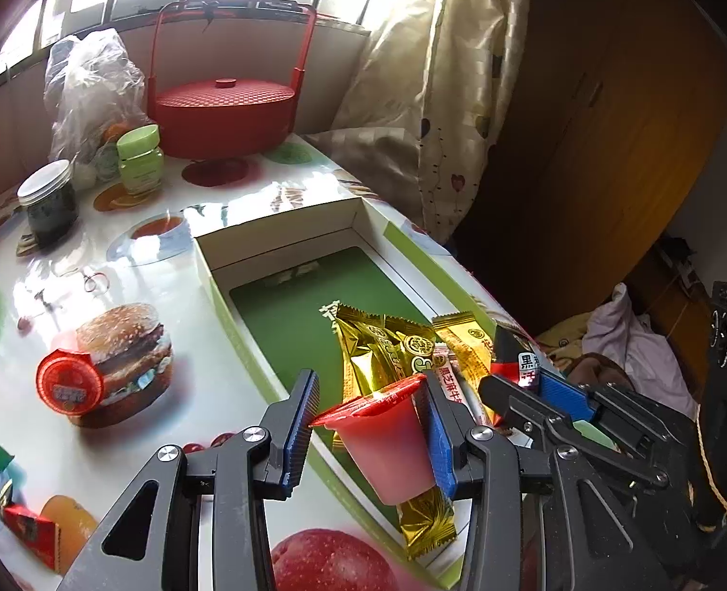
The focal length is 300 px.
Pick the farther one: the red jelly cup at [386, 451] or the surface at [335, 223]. the surface at [335, 223]
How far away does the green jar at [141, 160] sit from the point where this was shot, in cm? approximately 21.6 cm
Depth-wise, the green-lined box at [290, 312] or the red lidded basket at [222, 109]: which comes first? the green-lined box
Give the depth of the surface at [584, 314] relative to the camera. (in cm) approximately 74.1 cm
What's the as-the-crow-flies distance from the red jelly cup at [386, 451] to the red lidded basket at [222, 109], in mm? approximately 368 mm
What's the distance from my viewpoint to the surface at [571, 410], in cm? approximately 12.2 cm
